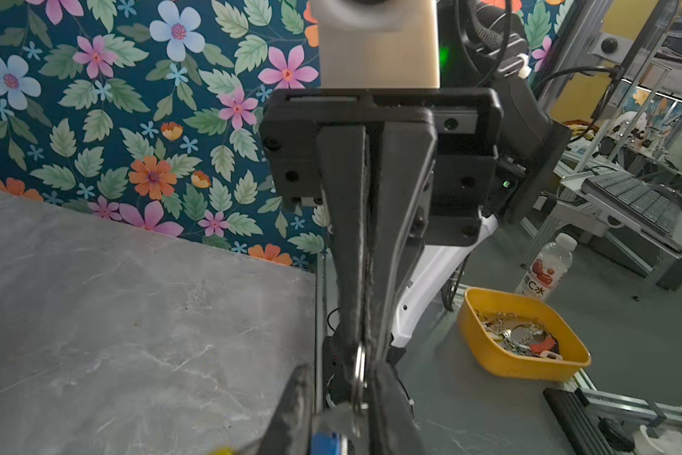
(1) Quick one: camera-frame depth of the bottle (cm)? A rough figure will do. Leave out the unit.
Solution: 85
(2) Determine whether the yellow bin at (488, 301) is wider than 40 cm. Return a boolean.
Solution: False
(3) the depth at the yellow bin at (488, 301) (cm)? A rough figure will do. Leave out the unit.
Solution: 80
